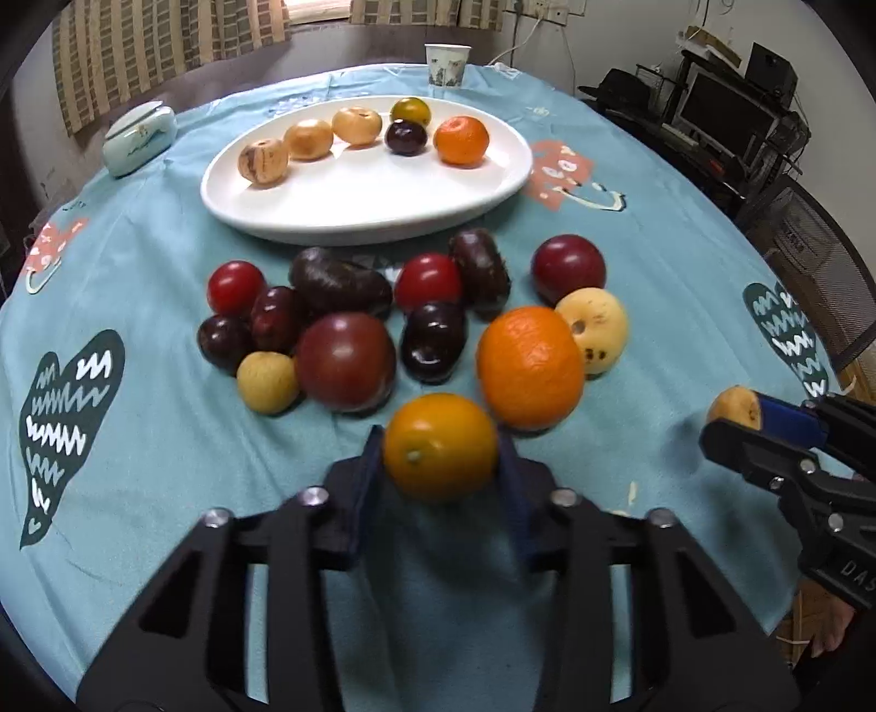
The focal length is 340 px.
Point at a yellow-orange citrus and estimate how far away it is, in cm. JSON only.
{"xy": [441, 447], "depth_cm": 9.3}
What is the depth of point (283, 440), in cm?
12.2
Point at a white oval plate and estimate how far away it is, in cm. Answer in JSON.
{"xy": [373, 187], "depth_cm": 22.0}
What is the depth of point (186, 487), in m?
0.104
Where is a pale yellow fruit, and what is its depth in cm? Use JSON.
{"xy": [594, 329], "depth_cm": 13.0}
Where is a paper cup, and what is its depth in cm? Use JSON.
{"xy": [448, 64], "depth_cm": 38.1}
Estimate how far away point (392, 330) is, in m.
0.158
